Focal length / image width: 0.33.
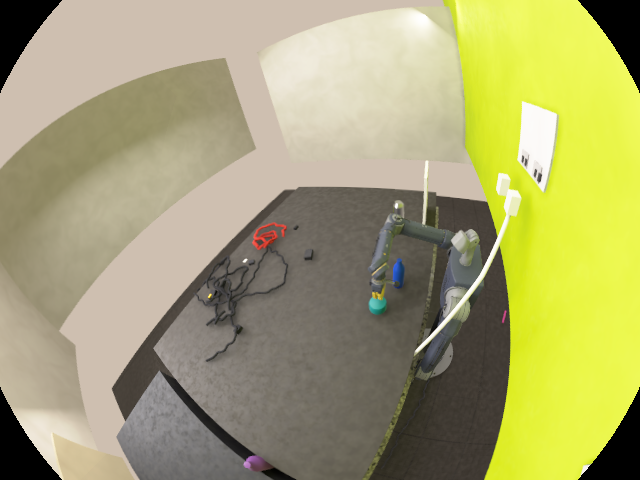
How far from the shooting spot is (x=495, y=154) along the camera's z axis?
1.030m

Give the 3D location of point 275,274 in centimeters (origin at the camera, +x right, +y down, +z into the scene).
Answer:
(-34.5, 26.8, 160.7)

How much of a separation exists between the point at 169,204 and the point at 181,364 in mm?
3209

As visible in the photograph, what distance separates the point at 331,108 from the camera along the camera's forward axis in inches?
108.00

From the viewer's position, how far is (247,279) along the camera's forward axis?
163.4 cm

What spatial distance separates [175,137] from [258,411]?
4.331 meters

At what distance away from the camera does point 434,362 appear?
87.0 centimetres

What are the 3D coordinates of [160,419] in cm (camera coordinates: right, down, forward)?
(-107.2, 120.7, 75.8)

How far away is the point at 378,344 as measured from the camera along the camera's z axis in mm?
1006

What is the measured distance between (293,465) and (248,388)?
1.651ft

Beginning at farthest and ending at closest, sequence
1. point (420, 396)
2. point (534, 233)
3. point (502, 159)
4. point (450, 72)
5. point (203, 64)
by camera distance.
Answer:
point (203, 64) > point (450, 72) > point (420, 396) > point (502, 159) > point (534, 233)

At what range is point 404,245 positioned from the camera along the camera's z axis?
151.6cm

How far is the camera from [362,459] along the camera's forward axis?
0.556 m

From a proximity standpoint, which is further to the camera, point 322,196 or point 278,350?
point 322,196

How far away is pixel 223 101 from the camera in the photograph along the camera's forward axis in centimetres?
373.5

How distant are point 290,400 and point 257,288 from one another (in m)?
0.873

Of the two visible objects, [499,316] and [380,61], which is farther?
[380,61]

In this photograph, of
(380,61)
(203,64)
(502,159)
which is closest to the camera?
(502,159)

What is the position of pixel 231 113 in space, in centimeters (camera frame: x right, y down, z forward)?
(-205.1, -293.1, 401.7)

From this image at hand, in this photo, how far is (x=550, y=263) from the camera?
15.91 inches

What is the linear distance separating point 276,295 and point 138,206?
3.227 metres

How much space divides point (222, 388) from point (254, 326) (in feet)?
1.545

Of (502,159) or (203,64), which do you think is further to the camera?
(203,64)
